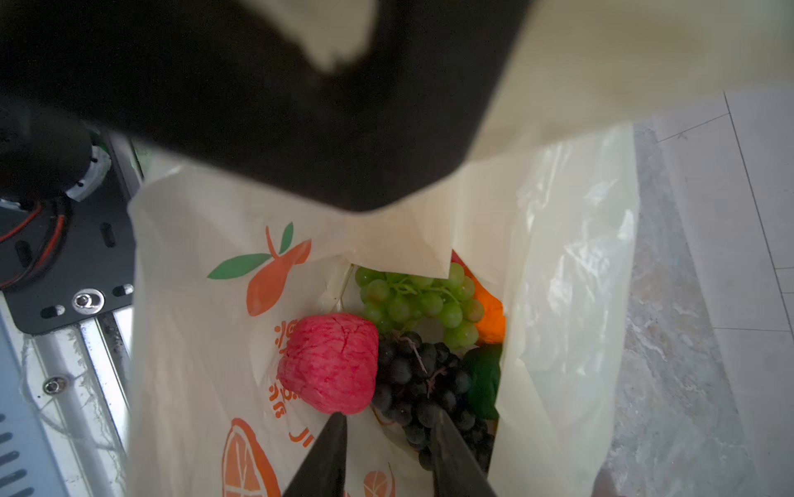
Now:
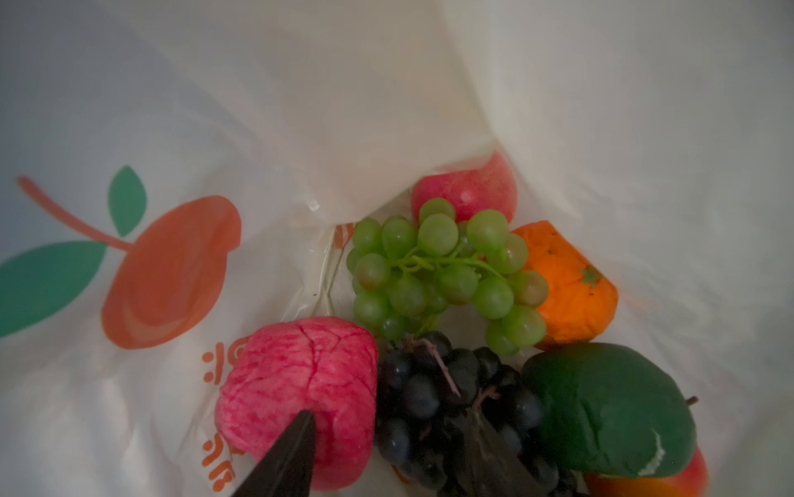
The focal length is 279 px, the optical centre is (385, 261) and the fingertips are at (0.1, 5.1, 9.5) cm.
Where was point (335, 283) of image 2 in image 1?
[345, 292]
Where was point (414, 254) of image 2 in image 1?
[405, 283]
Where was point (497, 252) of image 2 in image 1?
[456, 288]
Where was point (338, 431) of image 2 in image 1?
[359, 376]
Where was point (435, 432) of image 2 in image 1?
[407, 391]
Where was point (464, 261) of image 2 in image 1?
[435, 289]
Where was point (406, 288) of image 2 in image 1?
[399, 304]
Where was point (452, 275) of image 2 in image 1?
[428, 299]
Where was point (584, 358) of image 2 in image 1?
[497, 355]
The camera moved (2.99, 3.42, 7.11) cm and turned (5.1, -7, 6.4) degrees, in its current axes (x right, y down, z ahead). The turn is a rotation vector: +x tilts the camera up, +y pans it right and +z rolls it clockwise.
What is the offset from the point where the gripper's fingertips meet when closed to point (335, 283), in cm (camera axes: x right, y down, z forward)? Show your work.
Match in image 1: (345, 292)
Lens distortion: small
Without the rotation = (345, 292) rotated by (-5.1, 7, -6.4) degrees = (384, 319)
Shift in x = 384 - 335 = 49 px
Pixels from centre = 384 - 385 = -1 px
Depth = (focal length * move right - pixels from centre * move ahead) / shift = (279 * 2.99 - (-1) * 7.11) / 49 = (834.21 - (-7.11)) / 49 = 841.32 / 49 = 17.2 cm
Right of the camera = (x - centre x) * depth / focal length = (335 - 385) * 17.2 / 279 = -3.1 cm
Down from the camera = (y - centre y) * depth / focal length = (283 - 261) * 17.2 / 279 = 1.4 cm
Offset = (right, down, depth) - fingertips = (-3.1, 1.4, 17.2) - (0.1, 5.1, 9.5) = (-3.2, -3.7, 7.7) cm
Between the fingers? no
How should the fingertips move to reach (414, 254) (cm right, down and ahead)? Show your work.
Match in image 1: (405, 283)
Lens distortion: small
Without the rotation = (405, 283) rotated by (-5.1, 7, -6.4) degrees = (444, 304)
Shift in y = 304 - 254 = 50 px
Pixels from centre = 304 - 261 = 43 px
Depth = (focal length * move down - pixels from centre * move ahead) / shift = (279 * 3.42 - 43 * 7.11) / 50 = (954.18 - 305.73) / 50 = 648.45 / 50 = 13.0 cm
Right of the camera = (x - centre x) * depth / focal length = (414 - 385) * 13.0 / 279 = 1.4 cm
Down from the camera = (y - centre y) * depth / focal length = (254 - 261) * 13.0 / 279 = -0.3 cm
Offset = (right, down, depth) - fingertips = (1.4, -0.3, 13.0) - (0.1, 5.1, 9.5) = (1.3, -5.4, 3.5) cm
Between the fingers? no
